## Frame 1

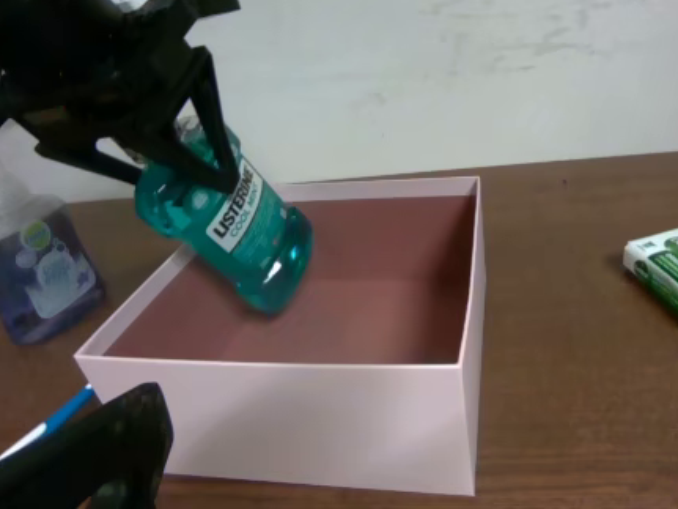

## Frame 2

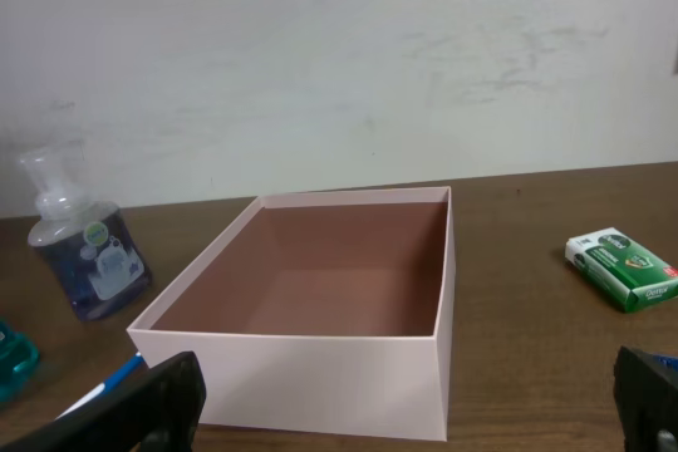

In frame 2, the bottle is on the left.
